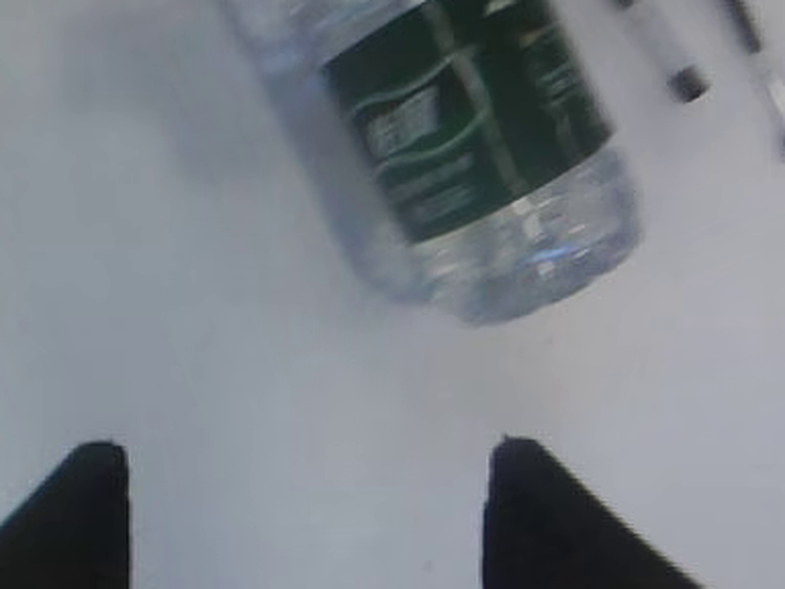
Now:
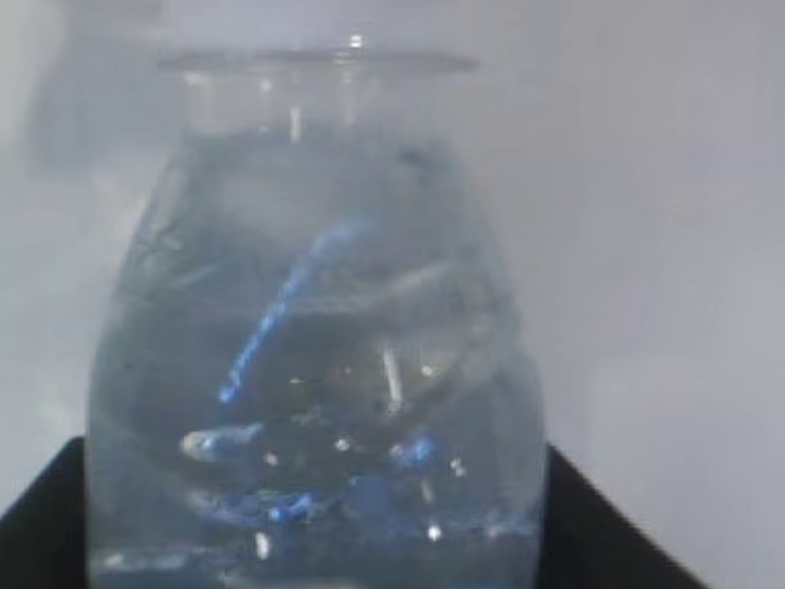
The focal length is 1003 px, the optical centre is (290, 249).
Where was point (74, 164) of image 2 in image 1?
out of view
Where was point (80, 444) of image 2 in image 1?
on the gripper
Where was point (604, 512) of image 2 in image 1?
on the gripper
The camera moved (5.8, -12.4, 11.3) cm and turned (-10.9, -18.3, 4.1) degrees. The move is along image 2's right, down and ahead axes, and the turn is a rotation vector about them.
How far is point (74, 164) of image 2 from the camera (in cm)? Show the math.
In image 1: out of view, so can't triangulate
Depth ≈ 14.3 cm
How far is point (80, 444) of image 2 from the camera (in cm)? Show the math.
In image 1: it moves with the camera, so can't triangulate
Depth ≈ 11.6 cm
